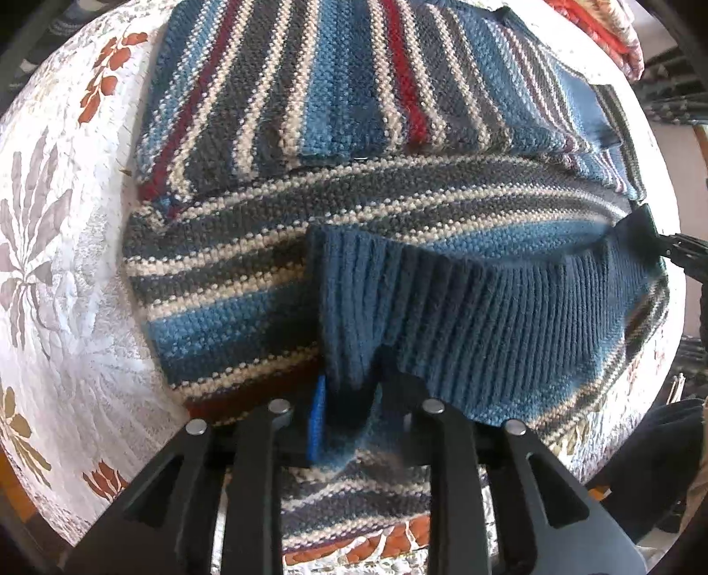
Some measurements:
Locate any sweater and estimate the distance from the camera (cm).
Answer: [354, 132], 11cm
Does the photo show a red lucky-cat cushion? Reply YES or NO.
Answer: NO
